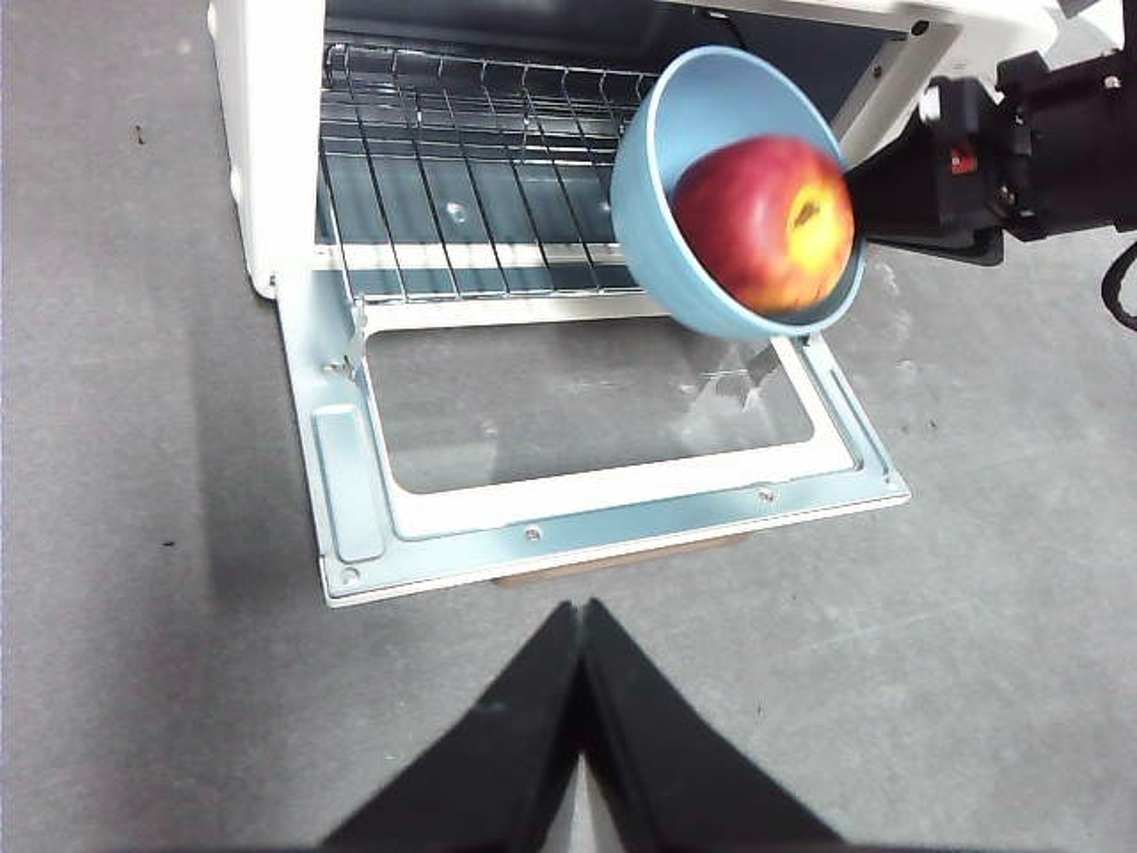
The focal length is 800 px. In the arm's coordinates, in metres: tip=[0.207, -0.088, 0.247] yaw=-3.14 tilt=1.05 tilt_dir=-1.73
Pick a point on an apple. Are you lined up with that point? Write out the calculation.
Apple: pixel (764, 208)
Where the gripper would land if it went straight down: below the image
Gap right in the image: about 0.101 m
Gap up in the image: about 0.234 m
Image right, in the arm's axes = (cos(yaw), sin(yaw)) = (cos(-3.14), sin(-3.14)) = (-1.000, -0.002)
Image up, in the arm's axes = (-sin(yaw), cos(yaw)) = (0.002, -1.000)
Move = gap right * image right + gap up * image up = 0.101 * (-1.000, -0.002) + 0.234 * (0.002, -1.000) = (-0.101, -0.234) m
New position = tip + move = (0.207, -0.088) + (-0.101, -0.234) = (0.106, -0.322) m
Length of the move = sqrt((-0.101)^2 + (-0.234)^2) = 0.255 m
Lined up (within 0.02 m)? 0.255 >= 0.02, so no
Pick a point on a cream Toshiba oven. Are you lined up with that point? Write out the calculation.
Cream Toshiba oven: pixel (507, 413)
Where the gripper would land if it went straight down: below the image
Gap right in the image: about 0.018 m
Gap up in the image: about 0.216 m
Image right, in the arm's axes = (cos(yaw), sin(yaw)) = (cos(-3.14), sin(-3.14)) = (-1.000, -0.002)
Image up, in the arm's axes = (-sin(yaw), cos(yaw)) = (0.002, -1.000)
Move = gap right * image right + gap up * image up = 0.018 * (-1.000, -0.002) + 0.216 * (0.002, -1.000) = (-0.018, -0.216) m
New position = tip + move = (0.207, -0.088) + (-0.018, -0.216) = (0.189, -0.304) m
Length of the move = sqrt((-0.018)^2 + (-0.216)^2) = 0.217 m
Lined up (within 0.02 m)? 0.217 >= 0.02, so no
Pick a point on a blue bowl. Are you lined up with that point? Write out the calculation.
Blue bowl: pixel (716, 96)
Where the gripper would land if it went straight down: below the image
Gap right in the image: about 0.083 m
Gap up in the image: about 0.302 m
Image right, in the arm's axes = (cos(yaw), sin(yaw)) = (cos(-3.14), sin(-3.14)) = (-1.000, -0.002)
Image up, in the arm's axes = (-sin(yaw), cos(yaw)) = (0.002, -1.000)
Move = gap right * image right + gap up * image up = 0.083 * (-1.000, -0.002) + 0.302 * (0.002, -1.000) = (-0.082, -0.302) m
New position = tip + move = (0.207, -0.088) + (-0.082, -0.302) = (0.125, -0.390) m
Length of the move = sqrt((-0.082)^2 + (-0.302)^2) = 0.313 m
Lined up (within 0.02 m)? 0.313 >= 0.02, so no
